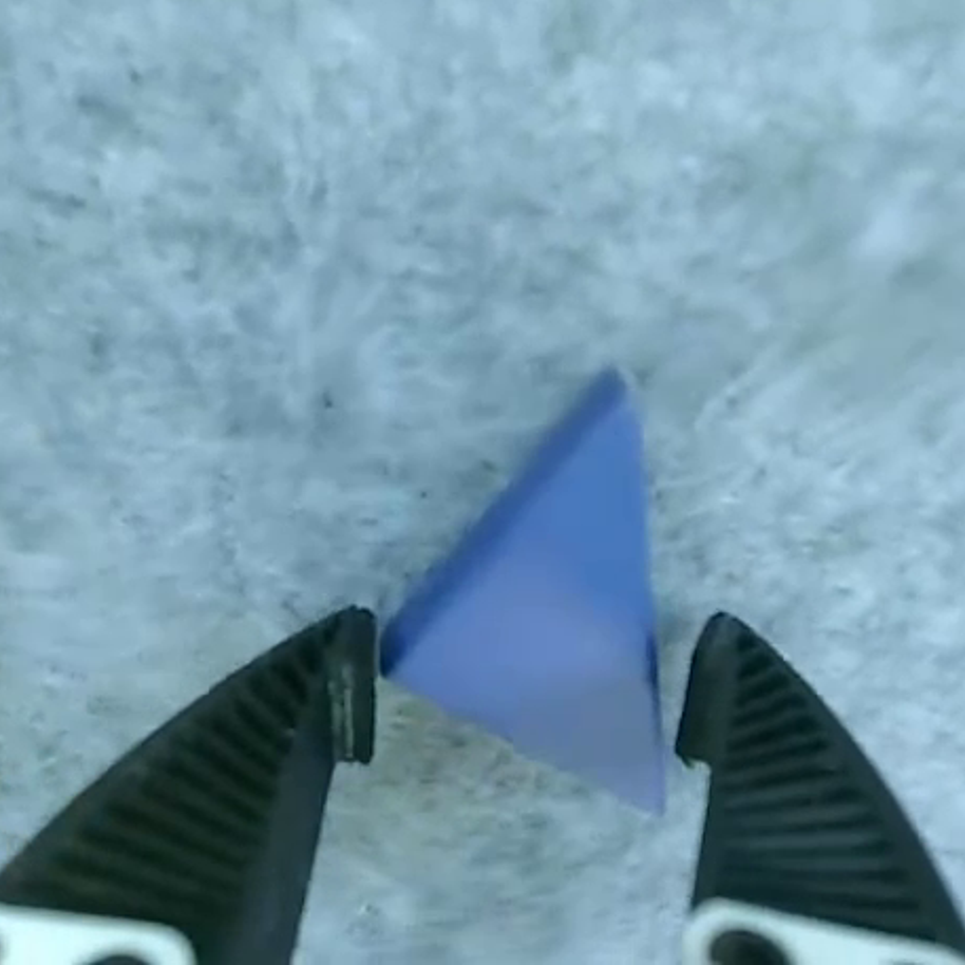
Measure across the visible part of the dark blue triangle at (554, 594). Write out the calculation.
Real size ≈ 3.2 cm
Opposite edges: (402, 604), (651, 589)
Size in the image = √((651 − 402)² + (604 − 589)²) = 249 px
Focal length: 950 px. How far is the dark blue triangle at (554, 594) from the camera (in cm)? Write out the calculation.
Distance from the camera = focal length × real size ÷ size in the image = 950 × 3.2 ÷ 249 = 12.2 cm
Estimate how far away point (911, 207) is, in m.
0.097
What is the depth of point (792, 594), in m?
0.123
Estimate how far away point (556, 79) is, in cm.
9.2
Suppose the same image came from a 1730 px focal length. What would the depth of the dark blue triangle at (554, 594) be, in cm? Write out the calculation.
Distance from the camera = focal length × real size ÷ size in the image = 1730 × 3.2 ÷ 249 = 22.2 cm
